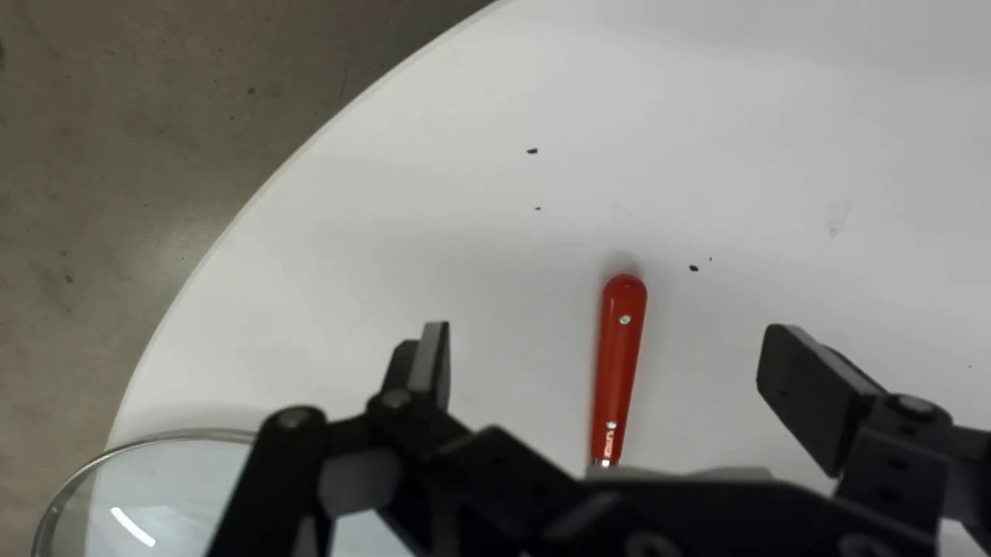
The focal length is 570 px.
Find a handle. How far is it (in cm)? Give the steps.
Location: (624, 292)
Edges: (596, 367), (635, 372)
Size in pixels = √((635 − 596)² + (372 − 367)²) = 39 px
Real size ≈ 1.6 cm
Depth = focal length × real size ÷ size in pixels = 570 × 1.6 ÷ 39 = 23.4 cm
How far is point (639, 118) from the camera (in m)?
0.21
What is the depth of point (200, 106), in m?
0.96
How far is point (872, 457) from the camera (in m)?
0.10
